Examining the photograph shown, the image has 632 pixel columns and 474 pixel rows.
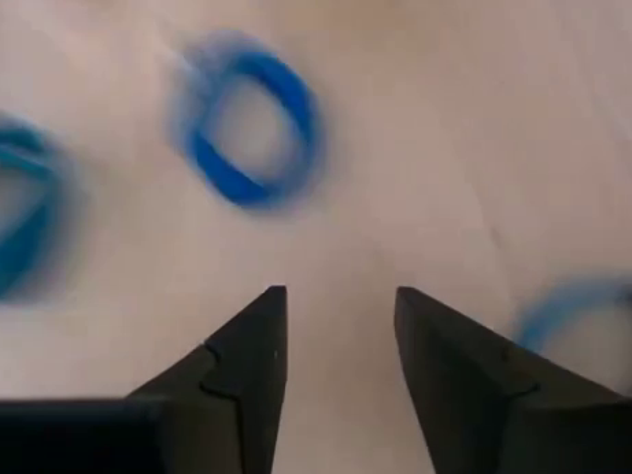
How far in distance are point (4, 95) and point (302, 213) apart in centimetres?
12.4

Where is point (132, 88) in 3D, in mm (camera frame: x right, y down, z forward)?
(-67, -54, 158)

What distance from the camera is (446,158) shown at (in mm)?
143

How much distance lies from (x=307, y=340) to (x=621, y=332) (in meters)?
0.092

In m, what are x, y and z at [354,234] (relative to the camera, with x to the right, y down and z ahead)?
(0.012, -0.001, 0.143)

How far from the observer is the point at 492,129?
0.143 meters

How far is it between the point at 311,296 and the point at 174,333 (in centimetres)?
4.6

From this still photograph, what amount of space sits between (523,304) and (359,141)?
7.1cm

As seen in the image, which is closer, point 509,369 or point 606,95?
point 509,369

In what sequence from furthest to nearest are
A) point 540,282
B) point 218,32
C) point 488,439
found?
point 218,32, point 540,282, point 488,439

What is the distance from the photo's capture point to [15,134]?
161 mm

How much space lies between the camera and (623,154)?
13.8 centimetres

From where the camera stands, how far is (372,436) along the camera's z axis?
0.133 m

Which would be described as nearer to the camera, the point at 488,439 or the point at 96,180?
the point at 488,439

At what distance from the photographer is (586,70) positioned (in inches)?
5.61

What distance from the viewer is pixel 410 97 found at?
5.79 inches

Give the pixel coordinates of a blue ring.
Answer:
(248, 121)

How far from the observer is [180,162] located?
152mm
